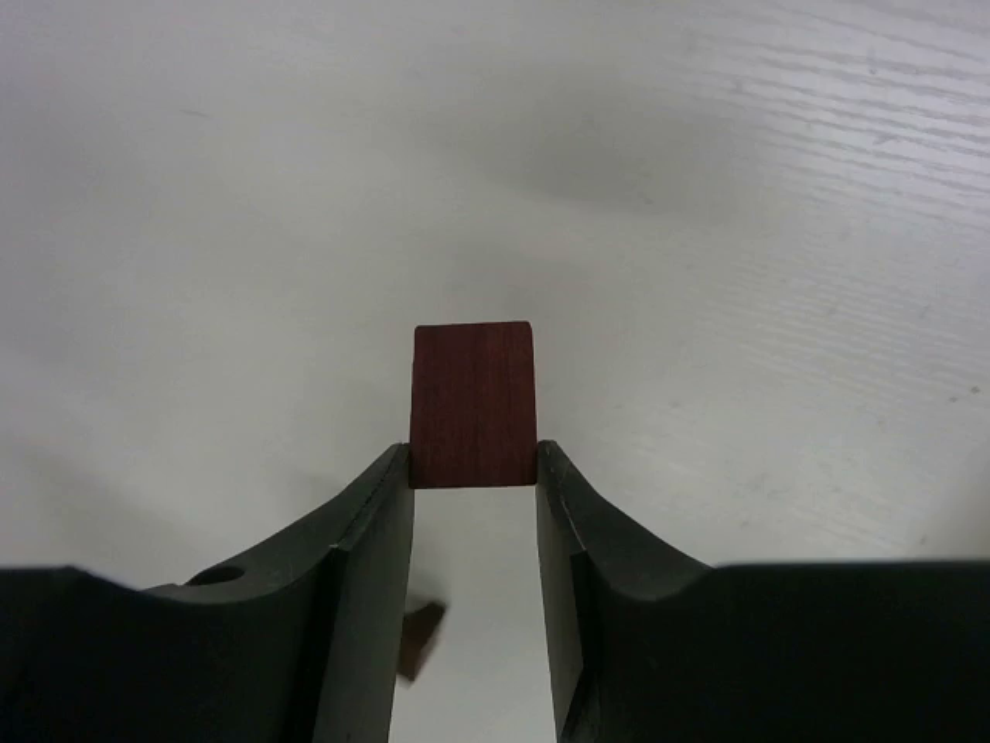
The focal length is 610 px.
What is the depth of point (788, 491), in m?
0.23
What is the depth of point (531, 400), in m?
0.14
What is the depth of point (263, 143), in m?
0.27
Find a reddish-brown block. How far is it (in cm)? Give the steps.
Pixel: (472, 426)
Opposite edges: (469, 325), (474, 484)
Apparent span = sqrt((474 - 469)^2 + (484 - 325)^2) = 159 px
Actual span: about 4.0 cm
Distance = focal length * actual span / apparent span = 610 * 4.0 / 159 = 15.3 cm
